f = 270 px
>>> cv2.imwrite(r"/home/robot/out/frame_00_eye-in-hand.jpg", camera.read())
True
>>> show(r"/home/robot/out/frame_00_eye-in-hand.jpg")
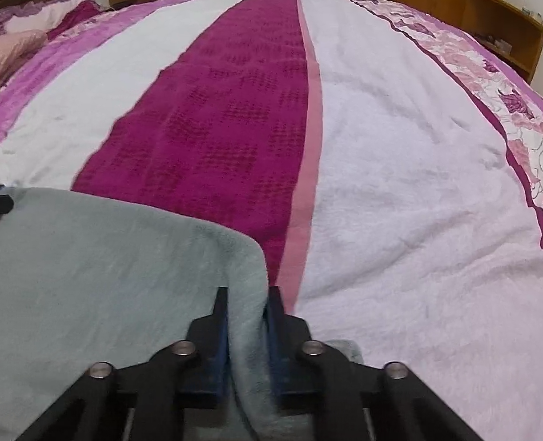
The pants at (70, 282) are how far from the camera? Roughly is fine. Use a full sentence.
The camera is separated from the pants at (70, 282) by 120 mm.
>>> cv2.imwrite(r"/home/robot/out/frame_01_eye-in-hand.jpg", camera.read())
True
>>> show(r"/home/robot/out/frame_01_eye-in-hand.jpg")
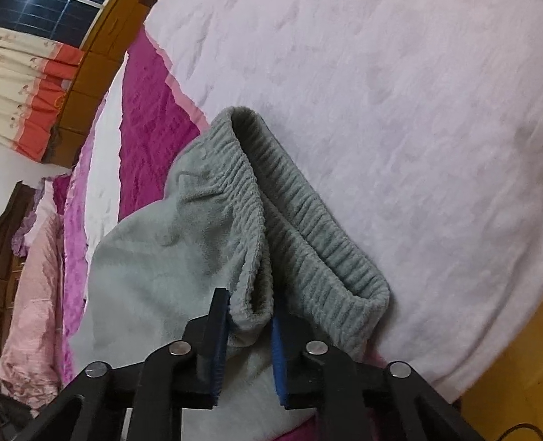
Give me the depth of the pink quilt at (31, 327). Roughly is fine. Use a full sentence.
Seen from the camera, the pink quilt at (31, 327) lies at a depth of 611 mm.
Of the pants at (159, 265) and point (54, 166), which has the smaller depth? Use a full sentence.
Of the pants at (159, 265) and point (54, 166), the camera is closer to the pants at (159, 265).
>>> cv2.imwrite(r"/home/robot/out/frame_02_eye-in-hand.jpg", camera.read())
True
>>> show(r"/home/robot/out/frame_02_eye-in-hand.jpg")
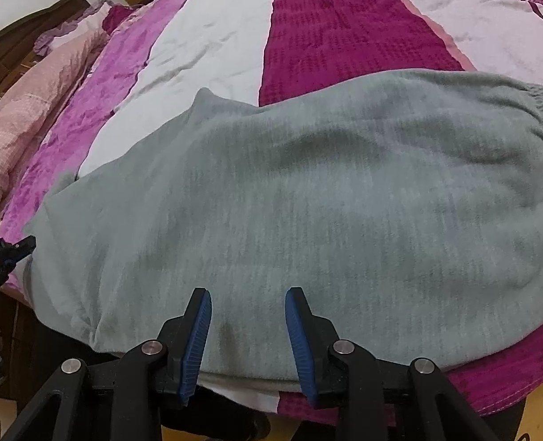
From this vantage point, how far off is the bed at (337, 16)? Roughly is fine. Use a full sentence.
The bed at (337, 16) has a depth from the camera of 242 mm.
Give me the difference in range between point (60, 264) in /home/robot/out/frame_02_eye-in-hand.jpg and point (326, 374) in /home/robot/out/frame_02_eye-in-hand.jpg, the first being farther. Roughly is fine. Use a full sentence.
Depth-wise, point (60, 264) in /home/robot/out/frame_02_eye-in-hand.jpg exceeds point (326, 374) in /home/robot/out/frame_02_eye-in-hand.jpg by 150 mm.
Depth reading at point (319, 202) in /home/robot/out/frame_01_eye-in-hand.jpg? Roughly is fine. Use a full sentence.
By my estimate, point (319, 202) in /home/robot/out/frame_01_eye-in-hand.jpg is 115 mm from the camera.
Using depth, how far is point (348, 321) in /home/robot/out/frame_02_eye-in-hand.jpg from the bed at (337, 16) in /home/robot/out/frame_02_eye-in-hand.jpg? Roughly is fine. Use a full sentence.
The straight-line distance between point (348, 321) in /home/robot/out/frame_02_eye-in-hand.jpg and the bed at (337, 16) in /home/robot/out/frame_02_eye-in-hand.jpg is 308 mm.
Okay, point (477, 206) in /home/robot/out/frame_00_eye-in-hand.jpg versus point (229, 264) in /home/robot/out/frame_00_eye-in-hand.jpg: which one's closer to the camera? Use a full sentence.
Checking point (477, 206) in /home/robot/out/frame_00_eye-in-hand.jpg against point (229, 264) in /home/robot/out/frame_00_eye-in-hand.jpg, the one with less depth is point (229, 264) in /home/robot/out/frame_00_eye-in-hand.jpg.
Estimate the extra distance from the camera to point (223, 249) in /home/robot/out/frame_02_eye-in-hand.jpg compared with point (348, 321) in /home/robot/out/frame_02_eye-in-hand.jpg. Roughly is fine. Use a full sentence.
The difference in camera distance, point (223, 249) in /home/robot/out/frame_02_eye-in-hand.jpg minus point (348, 321) in /home/robot/out/frame_02_eye-in-hand.jpg, is 40 mm.
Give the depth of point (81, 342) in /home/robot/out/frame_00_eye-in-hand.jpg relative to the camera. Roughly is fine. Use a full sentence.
Along the camera's viewing axis, point (81, 342) in /home/robot/out/frame_00_eye-in-hand.jpg is 100 mm out.
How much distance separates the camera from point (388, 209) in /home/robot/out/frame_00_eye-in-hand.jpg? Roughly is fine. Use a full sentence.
The distance from the camera to point (388, 209) in /home/robot/out/frame_00_eye-in-hand.jpg is 150 mm.
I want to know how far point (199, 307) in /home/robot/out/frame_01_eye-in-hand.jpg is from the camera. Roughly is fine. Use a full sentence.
The range from the camera to point (199, 307) in /home/robot/out/frame_01_eye-in-hand.jpg is 142 mm.
